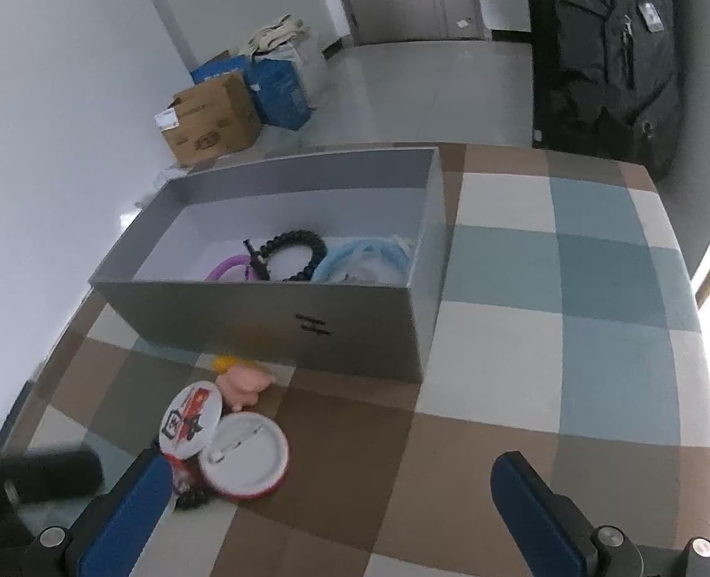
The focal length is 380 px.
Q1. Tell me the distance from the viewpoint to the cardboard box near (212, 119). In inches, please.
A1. 40.2

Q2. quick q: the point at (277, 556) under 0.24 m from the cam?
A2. Yes.

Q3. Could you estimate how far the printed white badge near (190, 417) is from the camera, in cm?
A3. 15.9

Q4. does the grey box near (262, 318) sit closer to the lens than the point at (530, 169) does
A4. Yes.

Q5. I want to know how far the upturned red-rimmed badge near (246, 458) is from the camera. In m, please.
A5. 0.151

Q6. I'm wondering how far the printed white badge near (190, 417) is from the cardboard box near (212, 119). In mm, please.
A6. 1094

